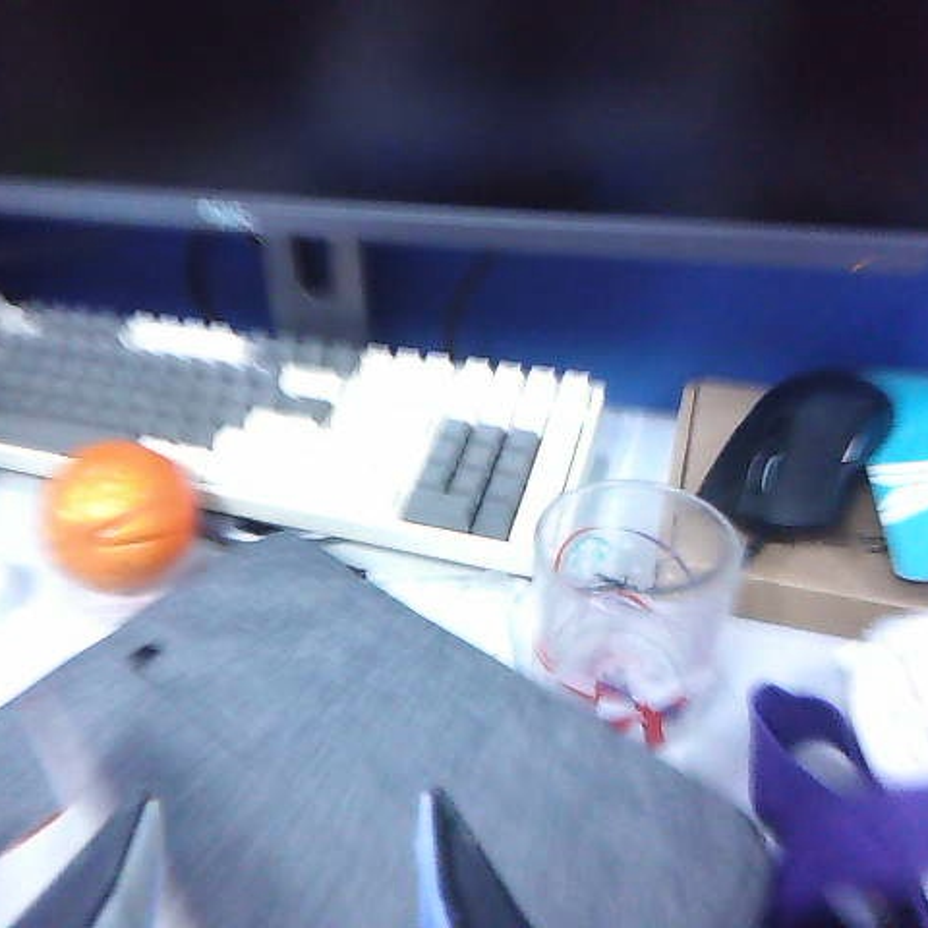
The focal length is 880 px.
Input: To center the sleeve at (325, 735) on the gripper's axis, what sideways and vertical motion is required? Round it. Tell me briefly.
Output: Move the gripper 1 cm left and 18 cm down.
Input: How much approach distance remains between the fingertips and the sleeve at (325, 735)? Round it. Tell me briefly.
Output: Approx. 17 cm.
